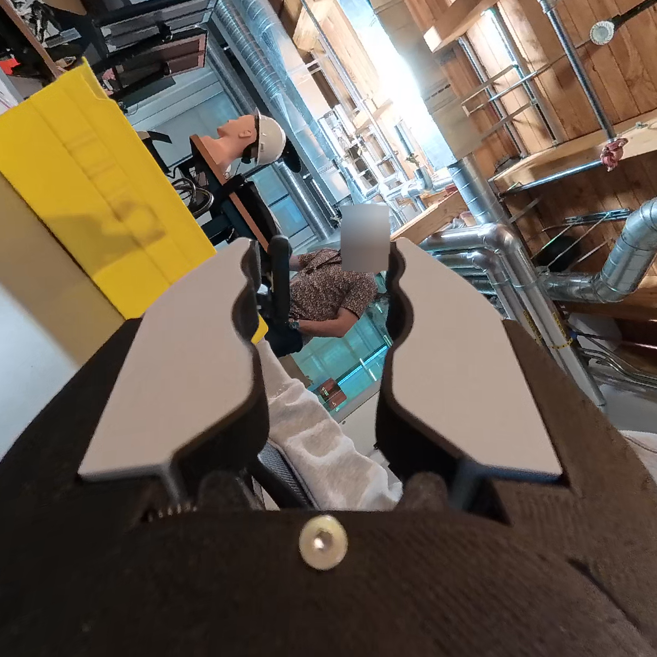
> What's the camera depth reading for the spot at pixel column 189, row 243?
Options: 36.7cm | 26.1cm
36.7cm
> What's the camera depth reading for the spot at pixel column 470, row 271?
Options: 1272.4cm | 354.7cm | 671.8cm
354.7cm
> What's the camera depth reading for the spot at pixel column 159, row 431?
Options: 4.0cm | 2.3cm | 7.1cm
7.1cm
